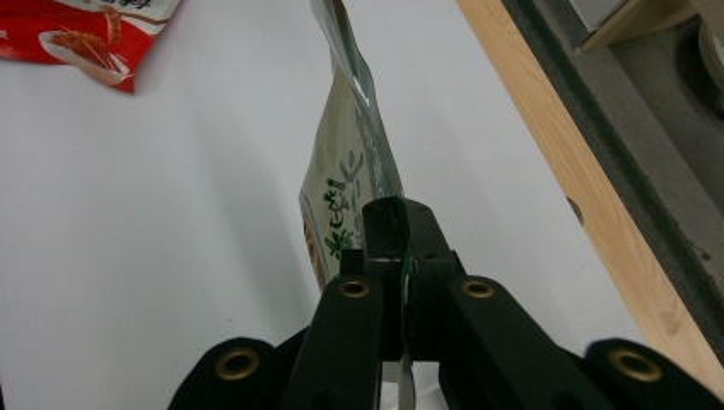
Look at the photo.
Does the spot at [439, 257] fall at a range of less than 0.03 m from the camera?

no

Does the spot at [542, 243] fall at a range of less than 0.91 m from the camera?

yes

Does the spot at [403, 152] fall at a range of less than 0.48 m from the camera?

yes

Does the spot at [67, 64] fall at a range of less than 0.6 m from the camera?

yes

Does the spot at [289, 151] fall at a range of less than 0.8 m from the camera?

yes

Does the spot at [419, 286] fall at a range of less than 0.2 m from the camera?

yes

